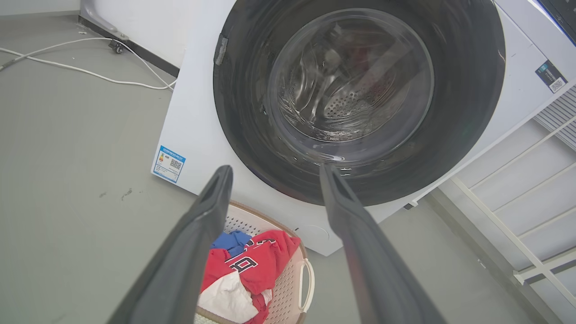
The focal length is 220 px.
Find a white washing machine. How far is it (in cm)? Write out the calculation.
Pixel: (379, 87)
Opposite edges: (163, 127), (516, 127)
Span in the image = 516 - 163 = 353 px
Actual span ≈ 73.6 cm
Distance = focal length × actual span / span in the image = 220 × 73.6 / 353 = 45.9 cm
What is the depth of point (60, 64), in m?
0.741
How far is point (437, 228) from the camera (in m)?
1.363
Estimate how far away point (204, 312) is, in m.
0.343
